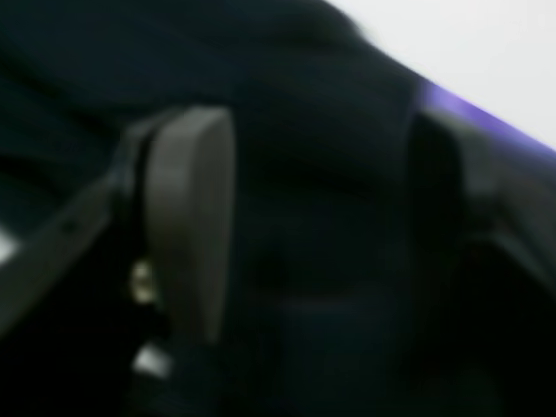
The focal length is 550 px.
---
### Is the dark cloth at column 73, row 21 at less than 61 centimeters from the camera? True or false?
true

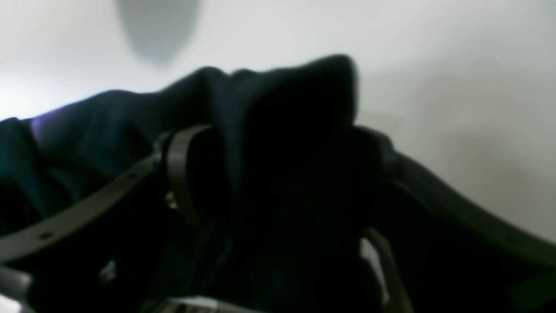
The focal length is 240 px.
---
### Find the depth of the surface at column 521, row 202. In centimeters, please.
9.6

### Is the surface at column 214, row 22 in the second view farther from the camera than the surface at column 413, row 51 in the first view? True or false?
false

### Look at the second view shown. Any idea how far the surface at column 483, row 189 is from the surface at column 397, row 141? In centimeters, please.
4.0

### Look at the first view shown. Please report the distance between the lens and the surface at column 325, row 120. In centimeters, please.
19.9

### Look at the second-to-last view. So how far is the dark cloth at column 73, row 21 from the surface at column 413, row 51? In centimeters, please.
15.4

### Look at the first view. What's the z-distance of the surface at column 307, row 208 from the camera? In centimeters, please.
20.4

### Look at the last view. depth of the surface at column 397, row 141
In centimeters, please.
11.1

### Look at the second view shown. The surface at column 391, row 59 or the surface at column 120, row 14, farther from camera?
surface at column 120, row 14

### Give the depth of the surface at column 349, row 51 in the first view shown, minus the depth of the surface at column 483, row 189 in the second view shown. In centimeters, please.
11.8

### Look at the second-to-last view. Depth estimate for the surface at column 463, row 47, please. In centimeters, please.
21.0

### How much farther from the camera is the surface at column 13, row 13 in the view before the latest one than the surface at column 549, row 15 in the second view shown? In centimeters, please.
17.3

